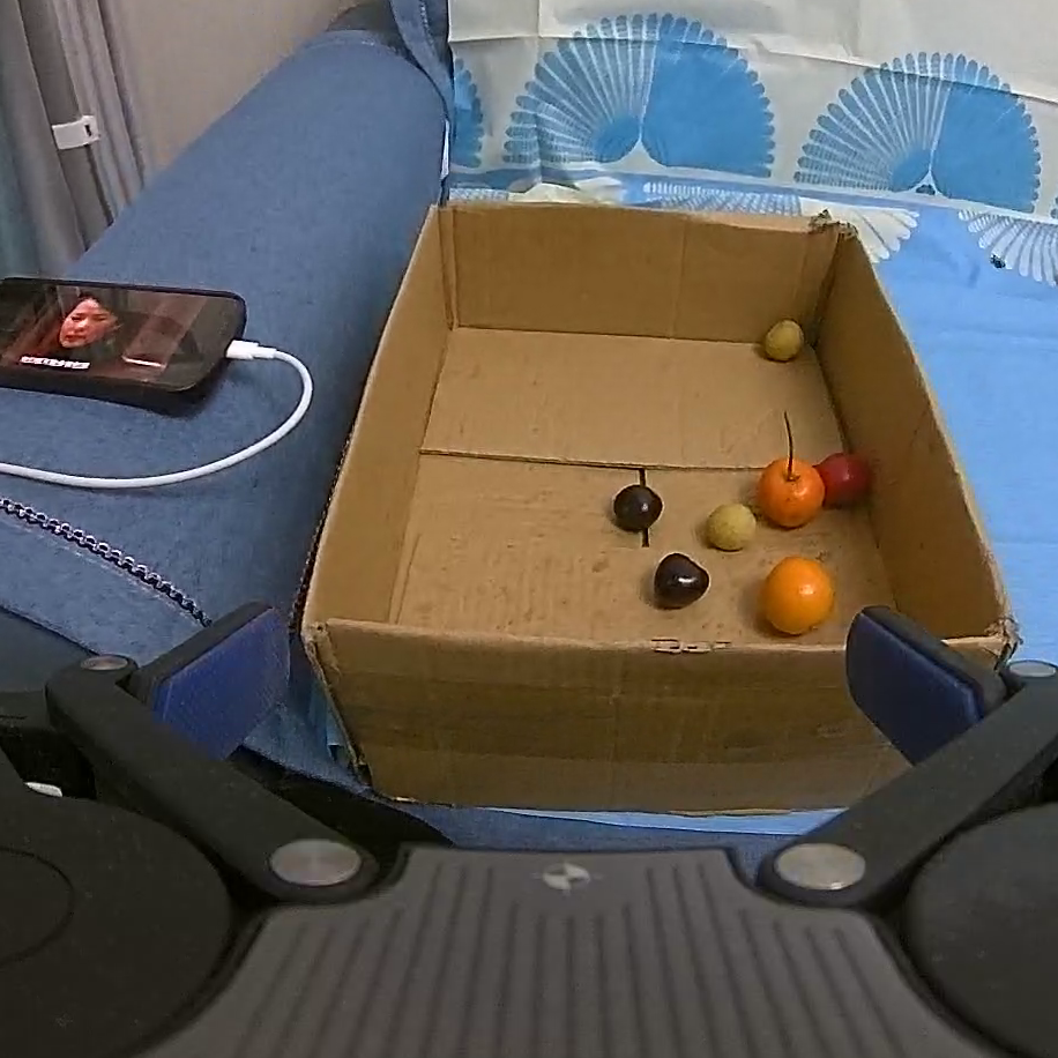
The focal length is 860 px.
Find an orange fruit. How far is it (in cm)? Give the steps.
Position in the image: (798, 589)
Edge pixels: (768, 623), (824, 567)
Size in pixels = sqrt((824 - 768)^2 + (623 - 567)^2) = 79 px
True size: about 3.9 cm
Depth = focal length * true size / size in pixels = 860 * 3.9 / 79 = 42.5 cm
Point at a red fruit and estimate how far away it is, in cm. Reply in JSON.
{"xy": [842, 474], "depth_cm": 47.8}
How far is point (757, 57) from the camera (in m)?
0.760
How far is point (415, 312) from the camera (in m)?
0.502
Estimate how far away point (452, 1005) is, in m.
0.045
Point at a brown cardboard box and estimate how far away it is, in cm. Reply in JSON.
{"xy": [496, 656], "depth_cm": 30.2}
